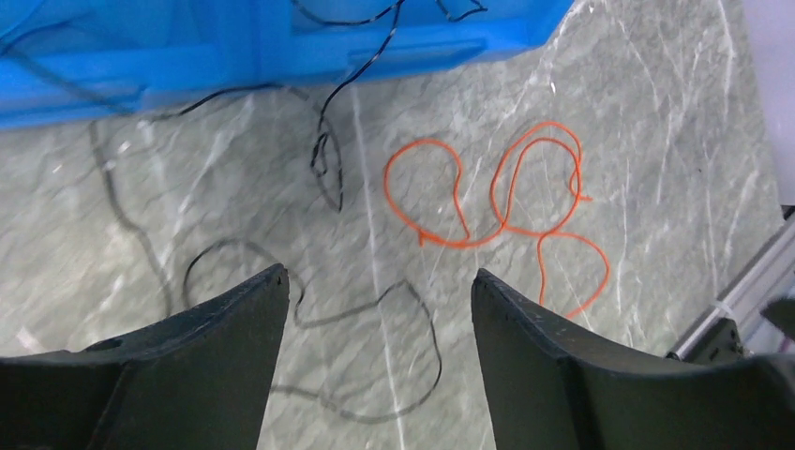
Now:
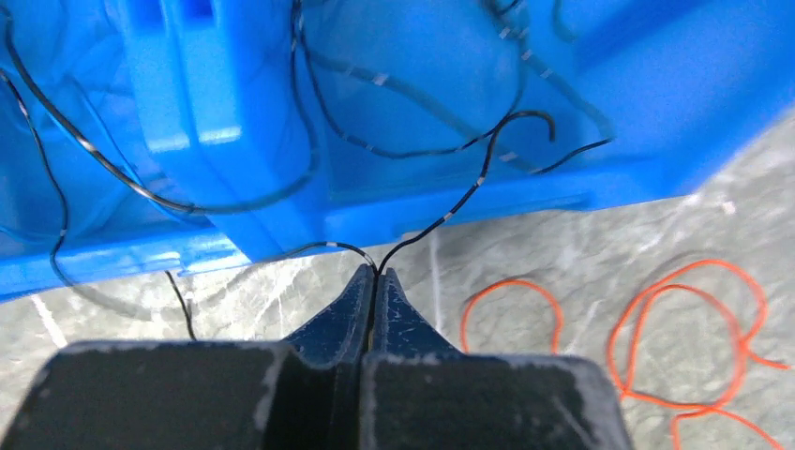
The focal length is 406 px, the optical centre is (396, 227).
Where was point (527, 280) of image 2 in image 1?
[432, 140]
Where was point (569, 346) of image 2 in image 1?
[465, 194]
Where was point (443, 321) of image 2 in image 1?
[369, 179]
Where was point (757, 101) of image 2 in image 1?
out of view
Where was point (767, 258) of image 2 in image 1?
[576, 123]
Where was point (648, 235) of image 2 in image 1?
[508, 106]
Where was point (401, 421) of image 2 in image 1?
on the gripper
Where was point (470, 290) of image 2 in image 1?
[388, 150]
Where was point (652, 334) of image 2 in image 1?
[517, 181]
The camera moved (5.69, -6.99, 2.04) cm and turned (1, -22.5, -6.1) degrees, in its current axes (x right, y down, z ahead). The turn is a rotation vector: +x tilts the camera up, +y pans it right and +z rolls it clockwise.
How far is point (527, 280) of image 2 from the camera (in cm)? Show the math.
Match in image 1: (432, 140)
Lens distortion: small
Corrected for the turn = (432, 140) rotated by (-1, 22.5, 6.1) degrees = (618, 151)
Disparity in y = 151 - 280 = -129 px
Pixels from centre = 151 - 227 = -76 px
Depth = (focal length × move down - pixels from centre × move ahead) / disparity = (406 × (-6.99) - (-76) × 2.04) / (-129) = (-2837.94 - (-155.04)) / (-129) = -2682.9 / (-129) = 20.8 cm
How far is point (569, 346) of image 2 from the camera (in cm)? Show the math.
Match in image 1: (465, 194)
Lens distortion: small
Corrected for the turn = (465, 194) rotated by (-1, 22.5, 6.1) degrees = (654, 215)
Disparity in y = 215 - 346 = -131 px
Pixels from centre = 215 - 227 = -12 px
Depth = (focal length × move down - pixels from centre × move ahead) / disparity = (406 × (-6.99) - (-12) × 2.04) / (-131) = (-2837.94 - (-24.48)) / (-131) = -2813.46 / (-131) = 21.5 cm
